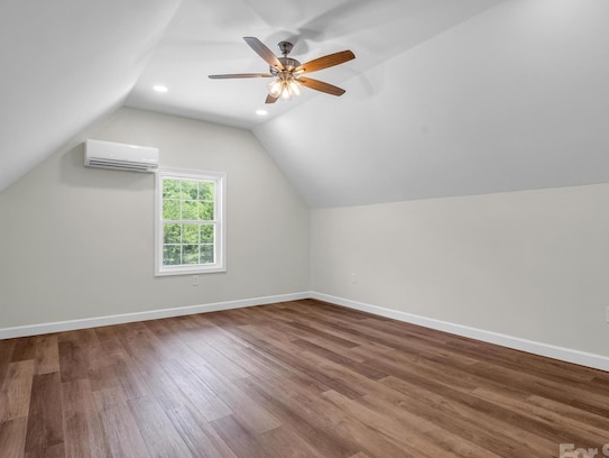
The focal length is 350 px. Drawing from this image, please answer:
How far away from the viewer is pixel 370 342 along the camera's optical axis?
3.59 m

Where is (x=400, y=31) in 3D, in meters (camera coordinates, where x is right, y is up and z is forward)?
(0.75, 1.52, 2.72)

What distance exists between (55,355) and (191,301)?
5.92 ft

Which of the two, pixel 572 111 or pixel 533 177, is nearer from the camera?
pixel 572 111

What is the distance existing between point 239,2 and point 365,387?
286 centimetres

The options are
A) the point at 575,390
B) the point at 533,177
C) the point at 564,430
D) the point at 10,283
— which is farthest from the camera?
the point at 10,283

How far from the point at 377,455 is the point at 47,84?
271 cm

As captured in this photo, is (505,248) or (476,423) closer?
(476,423)

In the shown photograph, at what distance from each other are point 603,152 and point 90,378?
441 cm

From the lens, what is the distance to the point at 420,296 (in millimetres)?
4294

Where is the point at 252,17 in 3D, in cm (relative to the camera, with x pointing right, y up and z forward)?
(-37, 153, 260)

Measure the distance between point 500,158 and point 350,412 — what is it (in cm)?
266

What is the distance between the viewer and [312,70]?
108 inches

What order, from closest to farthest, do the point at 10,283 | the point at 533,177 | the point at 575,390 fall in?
the point at 575,390, the point at 533,177, the point at 10,283

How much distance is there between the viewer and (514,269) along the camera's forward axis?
3.41m

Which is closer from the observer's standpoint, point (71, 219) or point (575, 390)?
point (575, 390)

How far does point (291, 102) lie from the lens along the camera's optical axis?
14.3 ft

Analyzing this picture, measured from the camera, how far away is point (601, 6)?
81.6 inches

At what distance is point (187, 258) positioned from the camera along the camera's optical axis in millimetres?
5070

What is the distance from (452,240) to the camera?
3.97 meters

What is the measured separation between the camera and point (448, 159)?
366 centimetres

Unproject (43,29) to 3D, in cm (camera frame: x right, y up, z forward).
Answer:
(-106, 81, 148)

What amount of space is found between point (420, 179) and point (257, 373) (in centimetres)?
279
